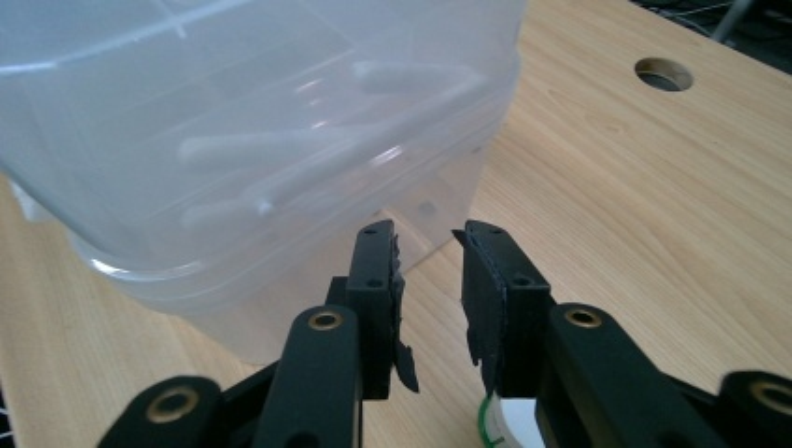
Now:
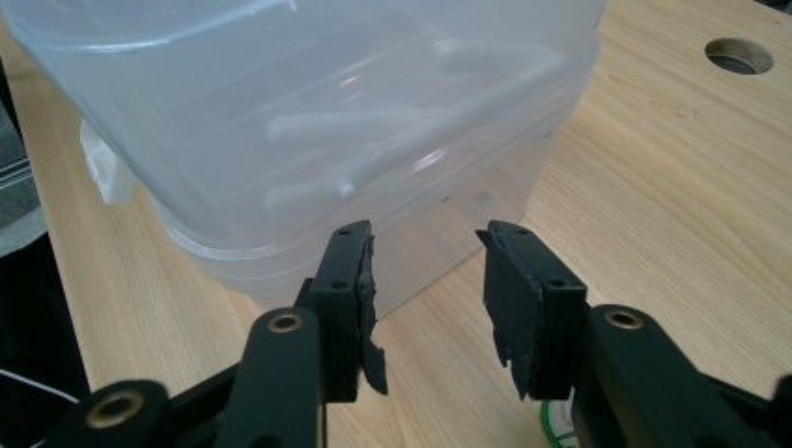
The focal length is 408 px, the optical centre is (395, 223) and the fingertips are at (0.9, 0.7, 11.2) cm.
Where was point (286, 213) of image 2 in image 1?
[206, 232]
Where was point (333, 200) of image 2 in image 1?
[254, 218]
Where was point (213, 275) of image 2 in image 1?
[135, 297]
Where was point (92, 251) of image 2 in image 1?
[17, 270]
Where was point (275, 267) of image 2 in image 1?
[199, 285]
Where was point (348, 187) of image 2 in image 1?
[265, 206]
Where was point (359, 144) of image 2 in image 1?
[277, 164]
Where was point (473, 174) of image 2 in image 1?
[403, 188]
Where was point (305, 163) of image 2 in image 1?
[221, 182]
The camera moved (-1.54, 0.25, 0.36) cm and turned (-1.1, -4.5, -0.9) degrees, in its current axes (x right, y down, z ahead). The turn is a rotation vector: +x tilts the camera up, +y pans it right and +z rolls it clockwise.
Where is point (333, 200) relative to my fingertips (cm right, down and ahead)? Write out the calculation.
Match in image 1: (254, 218)
Lens distortion: small
Corrected for the turn = (254, 218) rotated by (1.1, 4.5, 0.9) degrees = (289, 208)
Shift in x = 289 - 333 = -44 px
Pixels from centre = 289 - 395 = -106 px
Depth = (focal length · move right - pixels from centre · move ahead) / shift = (408 · (-1.54) - (-106) · 0.36) / (-44) = (-628.32 - (-38.16)) / (-44) = -590.16 / (-44) = 13.4 cm
Right of the camera = (x - centre x) · depth / focal length = (333 - 395) · 13.4 / 408 = -2.0 cm
Down from the camera = (y - centre y) · depth / focal length = (200 - 223) · 13.4 / 408 = -0.8 cm
From the fingertips = (right, down, depth) - fingertips = (-2.0, -0.8, 13.4) - (0.9, 0.7, 11.2) = (-2.9, -1.5, 2.2) cm
Between the fingers? no
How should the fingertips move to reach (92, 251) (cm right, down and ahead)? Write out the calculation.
Match in image 1: (17, 270)
Lens distortion: small
Corrected for the turn = (17, 270) rotated by (1.1, 4.5, 0.9) degrees = (73, 254)
Shift in x = 73 - 92 = -19 px
Pixels from centre = 73 - 395 = -322 px
Depth = (focal length · move right - pixels from centre · move ahead) / shift = (408 · (-1.54) - (-322) · 0.36) / (-19) = (-628.32 - (-115.92)) / (-19) = -512.4 / (-19) = 27.0 cm
Right of the camera ≈ -20.3 cm
Down from the camera ≈ 1.8 cm
From the fingertips = (right, down, depth) - fingertips = (-20.3, 1.8, 27.0) - (0.9, 0.7, 11.2) = (-21.2, 1.1, 15.8) cm
Between the fingers? no
